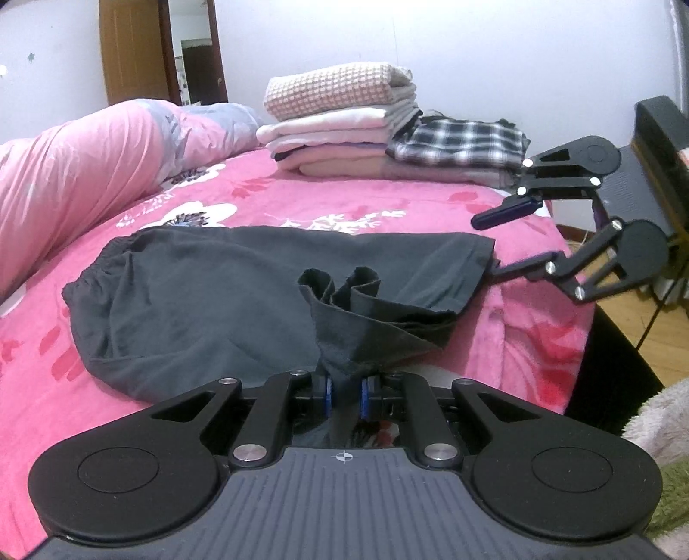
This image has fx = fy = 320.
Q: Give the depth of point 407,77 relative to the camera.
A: 56.6 cm
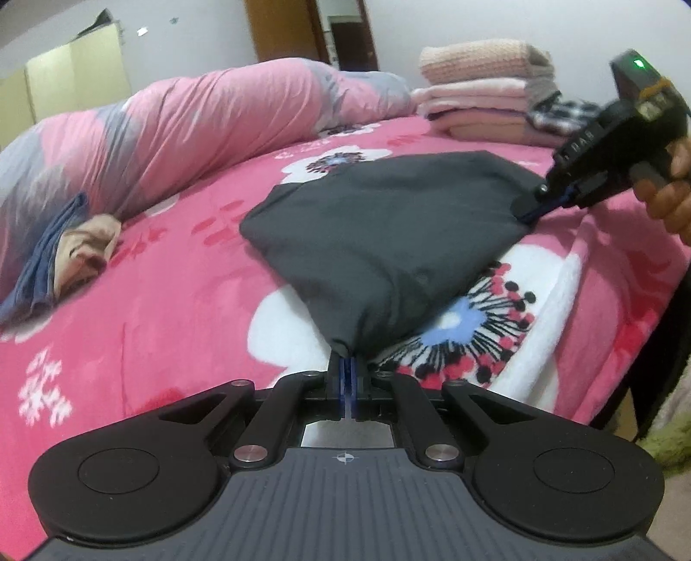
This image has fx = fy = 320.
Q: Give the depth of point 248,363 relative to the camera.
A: 17.8 cm
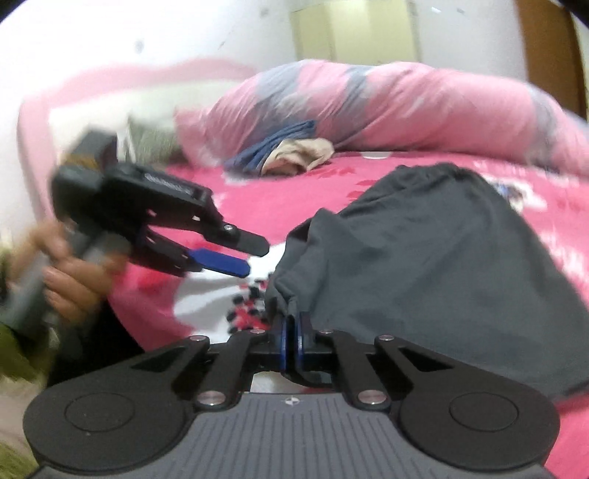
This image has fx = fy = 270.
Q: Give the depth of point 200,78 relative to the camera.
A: 123.4 cm
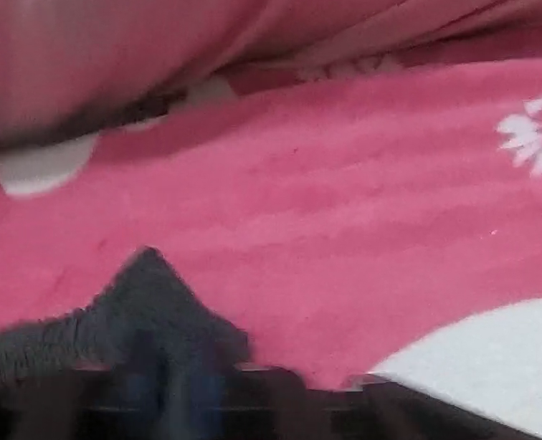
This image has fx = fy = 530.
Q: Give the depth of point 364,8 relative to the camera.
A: 24.6 cm
